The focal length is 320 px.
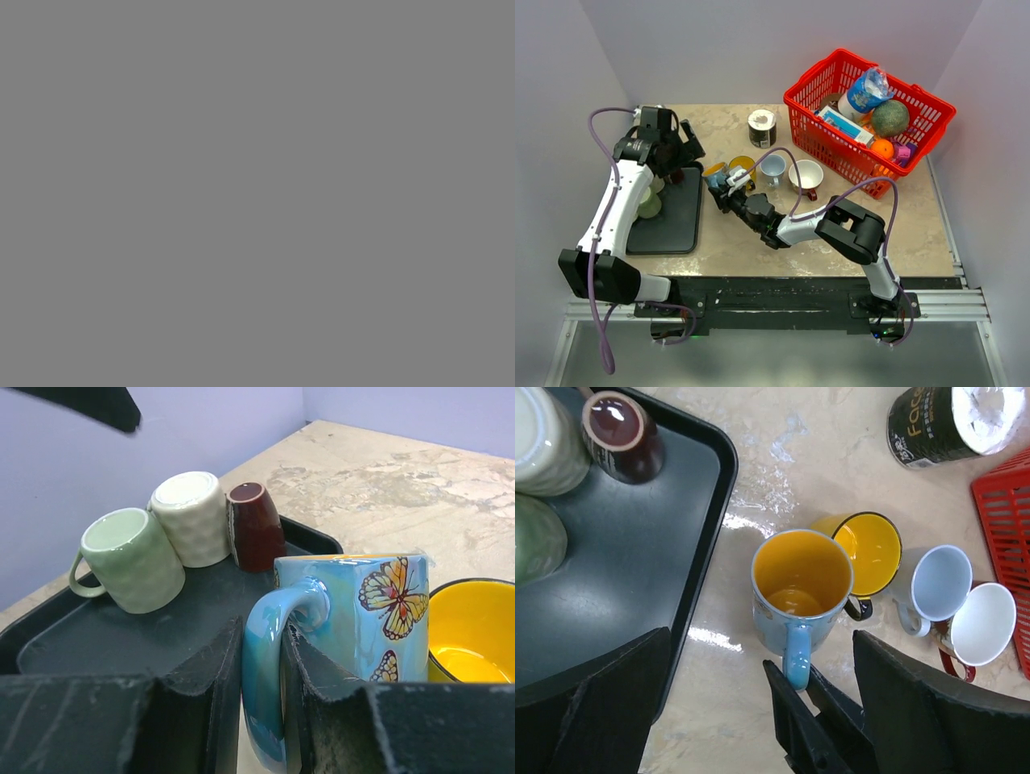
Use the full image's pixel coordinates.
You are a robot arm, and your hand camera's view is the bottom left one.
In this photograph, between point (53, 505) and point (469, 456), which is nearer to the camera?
point (53, 505)

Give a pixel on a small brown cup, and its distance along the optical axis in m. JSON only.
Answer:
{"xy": [253, 526], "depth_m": 0.331}

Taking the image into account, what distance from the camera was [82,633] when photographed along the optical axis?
1.153 feet

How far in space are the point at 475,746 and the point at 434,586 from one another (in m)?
0.323

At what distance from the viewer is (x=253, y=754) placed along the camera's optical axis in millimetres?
241

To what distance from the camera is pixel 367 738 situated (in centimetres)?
3.1

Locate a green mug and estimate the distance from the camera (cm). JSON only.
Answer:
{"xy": [132, 561], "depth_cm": 30.7}

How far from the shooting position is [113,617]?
14.15 inches

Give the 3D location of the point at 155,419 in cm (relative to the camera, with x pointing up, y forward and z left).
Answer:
(24.0, 45.5, 15.7)

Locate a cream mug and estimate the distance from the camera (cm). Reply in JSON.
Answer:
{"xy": [192, 516], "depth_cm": 34.1}

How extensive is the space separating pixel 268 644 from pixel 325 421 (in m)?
0.628

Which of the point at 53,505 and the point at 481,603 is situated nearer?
the point at 481,603

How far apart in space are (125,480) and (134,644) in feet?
0.868

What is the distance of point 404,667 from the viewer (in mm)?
150

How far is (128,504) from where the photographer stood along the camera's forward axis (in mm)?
482

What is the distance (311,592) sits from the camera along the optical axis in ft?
0.449

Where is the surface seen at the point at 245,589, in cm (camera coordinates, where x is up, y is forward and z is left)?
(-0.5, 35.5, 2.0)

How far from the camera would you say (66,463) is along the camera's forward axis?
1.333ft

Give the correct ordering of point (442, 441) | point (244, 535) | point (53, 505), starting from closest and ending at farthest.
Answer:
point (244, 535), point (53, 505), point (442, 441)

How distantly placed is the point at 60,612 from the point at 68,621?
0.58 inches
